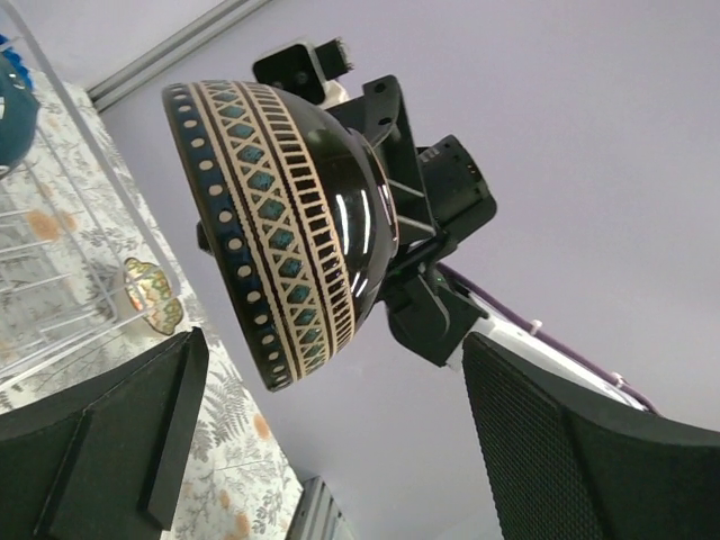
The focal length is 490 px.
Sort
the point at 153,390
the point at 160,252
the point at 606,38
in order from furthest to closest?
1. the point at 606,38
2. the point at 160,252
3. the point at 153,390

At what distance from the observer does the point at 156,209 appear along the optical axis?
2.589ft

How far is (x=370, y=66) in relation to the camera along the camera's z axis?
74.1cm

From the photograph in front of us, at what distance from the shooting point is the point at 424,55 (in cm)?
73.4

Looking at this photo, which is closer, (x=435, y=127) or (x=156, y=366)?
(x=156, y=366)

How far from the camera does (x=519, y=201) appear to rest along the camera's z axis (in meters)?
0.743

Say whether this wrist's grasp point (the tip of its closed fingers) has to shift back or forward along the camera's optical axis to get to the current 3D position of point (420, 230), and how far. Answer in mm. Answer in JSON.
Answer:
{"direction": "forward", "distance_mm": 107}

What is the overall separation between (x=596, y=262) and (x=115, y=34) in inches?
30.48

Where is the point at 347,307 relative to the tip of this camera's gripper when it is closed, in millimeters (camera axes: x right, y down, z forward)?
(5, -9, -4)

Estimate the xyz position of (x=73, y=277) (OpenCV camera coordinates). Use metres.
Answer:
(-0.302, 0.008, 0.493)

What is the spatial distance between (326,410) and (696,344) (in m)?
0.582

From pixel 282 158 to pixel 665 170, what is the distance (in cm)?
75.9

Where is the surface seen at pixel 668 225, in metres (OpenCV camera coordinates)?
(0.453, -0.065, 0.728)

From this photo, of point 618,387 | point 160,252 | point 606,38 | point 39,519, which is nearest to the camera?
point 39,519

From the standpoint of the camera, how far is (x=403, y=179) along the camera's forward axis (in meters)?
0.277

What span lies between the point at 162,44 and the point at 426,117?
426 mm

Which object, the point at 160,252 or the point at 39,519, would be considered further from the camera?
the point at 160,252

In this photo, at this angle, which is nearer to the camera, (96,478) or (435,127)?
(96,478)

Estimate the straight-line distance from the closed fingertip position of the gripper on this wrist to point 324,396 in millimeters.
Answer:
699

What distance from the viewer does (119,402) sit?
0.088 meters

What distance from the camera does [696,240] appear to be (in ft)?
2.382

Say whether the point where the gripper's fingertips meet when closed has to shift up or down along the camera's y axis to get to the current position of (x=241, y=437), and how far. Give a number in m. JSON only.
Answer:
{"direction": "down", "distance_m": 0.210}

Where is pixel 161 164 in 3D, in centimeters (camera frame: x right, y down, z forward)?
(-32.8, -17.3, 78.3)

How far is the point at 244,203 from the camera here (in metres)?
0.124

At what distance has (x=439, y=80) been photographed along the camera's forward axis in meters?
0.736

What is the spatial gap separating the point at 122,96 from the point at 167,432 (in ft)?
2.647

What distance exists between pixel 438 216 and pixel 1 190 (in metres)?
0.422
